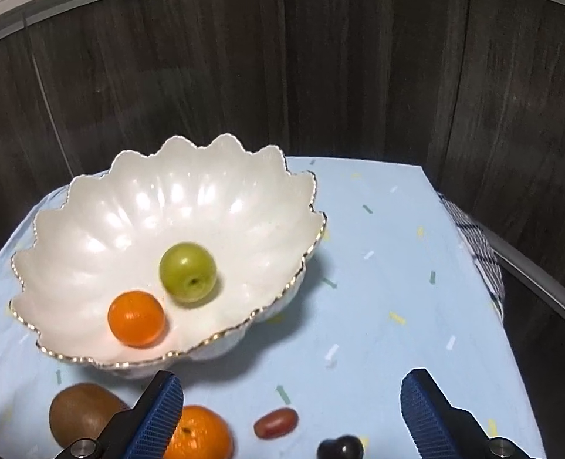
**Question:** Of the surface at (406, 54) and the surface at (540, 238), which is a longer way from the camera?
**Answer:** The surface at (406, 54), I'd say.

**Question:** From this vantage point, how far off is the surface at (418, 245)?
**Answer:** 336mm or so.

**Question:** Which is further into the scene, the surface at (515, 225) or the surface at (26, 113)?
**Answer:** The farther one is the surface at (26, 113).

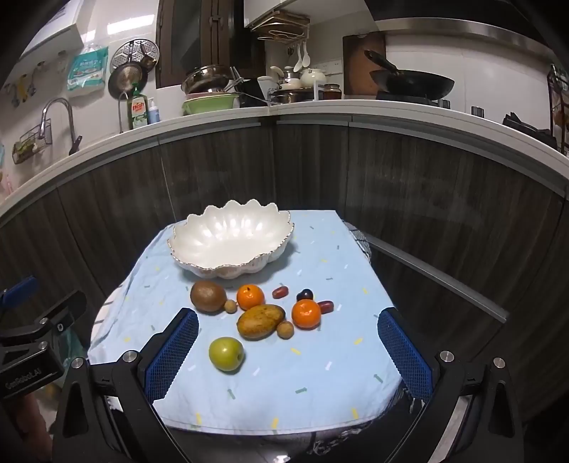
**Question:** Of the surface at (198, 161) and the surface at (351, 130), which is a longer way from the camera?
**Answer:** The surface at (198, 161), I'd say.

**Question:** From this vantage point, how far off is the surface at (366, 324)?
**Answer:** 310mm or so.

**Question:** Which is further into the scene, the surface at (343, 82) or the surface at (227, 320)?
**Answer:** The farther one is the surface at (343, 82).

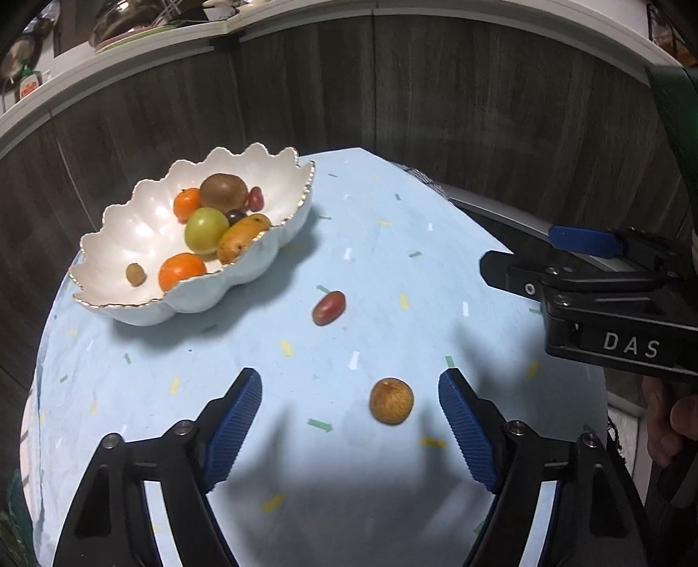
**Question:** Of the surface at (169, 295) and the surface at (328, 365), which is a longer way from the camera?
**Answer:** The surface at (328, 365), I'd say.

**Question:** From this vantage point, how far off is the surface at (268, 141)?
**Answer:** 610mm or so.

**Question:** Which is further into the scene, the surface at (262, 211) or the surface at (464, 287)?
**Answer:** The farther one is the surface at (262, 211).

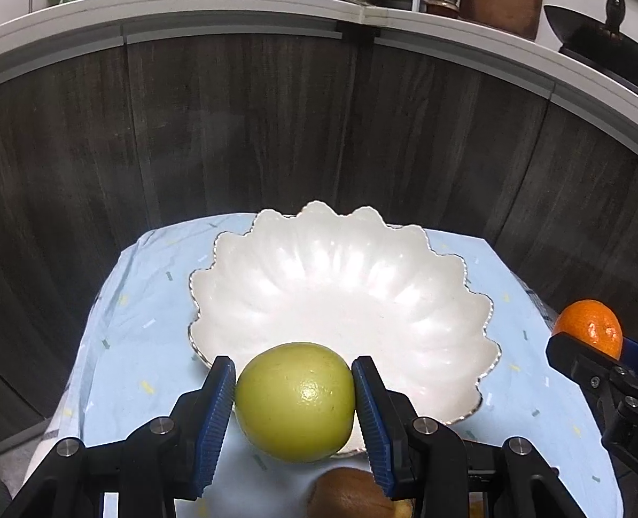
**Question:** Of the surface at (237, 131) and the surface at (169, 314), which is a longer way from the camera?
**Answer:** The surface at (237, 131), I'd say.

**Question:** From this vantage point, how far off is the surface at (231, 243)?
**Answer:** 321mm or so.

**Question:** Which is further into the scene, the surface at (410, 69) or the surface at (88, 153)?
**Answer:** The farther one is the surface at (410, 69).

